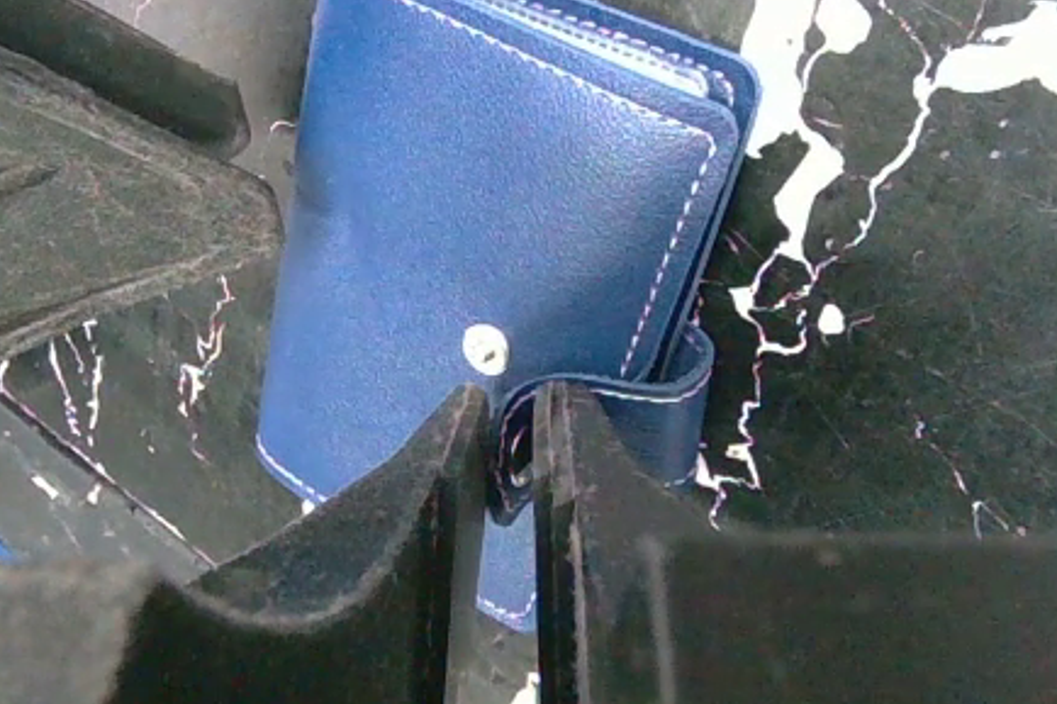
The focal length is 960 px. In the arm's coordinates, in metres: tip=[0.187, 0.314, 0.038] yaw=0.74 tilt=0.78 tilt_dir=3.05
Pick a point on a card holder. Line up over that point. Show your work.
Card holder: pixel (522, 149)
Where the gripper would land: (526, 390)
Offset right in the image: about -0.002 m
Offset up in the image: about 0.038 m
Image right, in the arm's axes = (cos(yaw), sin(yaw)) = (cos(0.74), sin(0.74)) = (0.738, 0.674)
Image up, in the arm's axes = (-sin(yaw), cos(yaw)) = (-0.674, 0.738)
Move = offset right * image right + offset up * image up = -0.002 * (0.738, 0.674) + 0.038 * (-0.674, 0.738) = (-0.027, 0.027) m
New position = tip + move = (0.187, 0.314) + (-0.027, 0.027) = (0.160, 0.341) m
Distance to move = sqrt((-0.027)^2 + 0.027^2) = 0.038 m
Lined up to begin with (within 0.02 m)? 0.038 >= 0.02, so no
